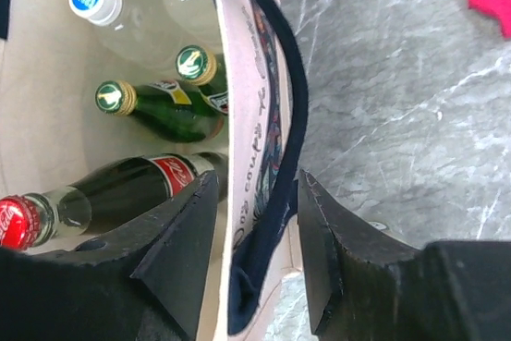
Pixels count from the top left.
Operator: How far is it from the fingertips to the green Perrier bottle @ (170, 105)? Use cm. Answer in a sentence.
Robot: It measures 20.4 cm.
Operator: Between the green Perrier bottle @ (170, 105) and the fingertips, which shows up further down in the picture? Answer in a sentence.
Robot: The fingertips are further down in the picture.
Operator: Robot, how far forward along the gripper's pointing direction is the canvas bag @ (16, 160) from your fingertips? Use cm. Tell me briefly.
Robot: Estimated 6.1 cm.
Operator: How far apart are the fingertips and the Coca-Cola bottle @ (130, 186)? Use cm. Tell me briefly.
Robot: 14.4 cm.
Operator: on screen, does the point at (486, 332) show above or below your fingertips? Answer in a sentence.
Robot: The point at (486, 332) appears below the fingertips in the image.
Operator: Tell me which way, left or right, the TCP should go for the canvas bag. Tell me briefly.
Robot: Left, I think.
